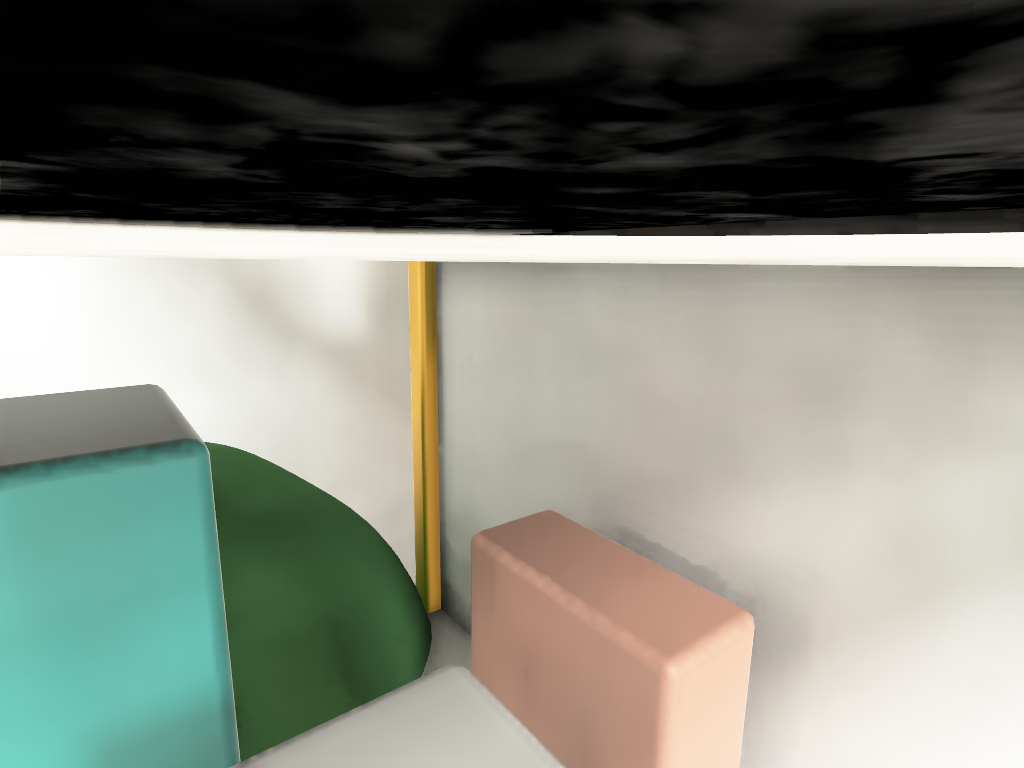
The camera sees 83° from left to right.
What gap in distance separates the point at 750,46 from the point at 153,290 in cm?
92.3

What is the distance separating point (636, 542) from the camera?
0.453m

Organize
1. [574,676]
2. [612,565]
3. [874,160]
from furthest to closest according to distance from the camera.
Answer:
1. [612,565]
2. [574,676]
3. [874,160]

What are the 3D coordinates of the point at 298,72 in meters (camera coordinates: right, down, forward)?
(-0.030, -0.044, 0.081)

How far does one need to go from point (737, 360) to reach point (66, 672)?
36.4 cm

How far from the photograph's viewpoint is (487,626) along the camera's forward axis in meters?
0.406

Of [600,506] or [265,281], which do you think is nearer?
[600,506]

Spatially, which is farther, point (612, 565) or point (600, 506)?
point (600, 506)

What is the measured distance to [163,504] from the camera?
22.0 cm

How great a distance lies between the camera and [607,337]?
453mm

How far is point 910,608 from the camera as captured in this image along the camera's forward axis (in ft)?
0.993

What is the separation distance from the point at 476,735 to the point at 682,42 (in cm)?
16.9

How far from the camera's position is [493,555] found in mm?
390

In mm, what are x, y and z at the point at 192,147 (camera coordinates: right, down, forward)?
(-76, -56, 137)

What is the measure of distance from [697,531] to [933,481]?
0.153 meters

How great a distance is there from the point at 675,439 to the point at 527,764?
29.0 cm

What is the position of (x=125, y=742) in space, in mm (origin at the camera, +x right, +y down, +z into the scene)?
(-152, 141, 226)

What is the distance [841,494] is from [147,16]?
360 mm

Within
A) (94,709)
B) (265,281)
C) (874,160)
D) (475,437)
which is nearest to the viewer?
(874,160)

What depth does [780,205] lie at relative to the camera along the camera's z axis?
0.250 m

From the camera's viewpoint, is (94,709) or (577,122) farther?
(94,709)

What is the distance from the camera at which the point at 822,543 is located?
1.102ft

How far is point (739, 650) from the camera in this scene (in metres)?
0.314
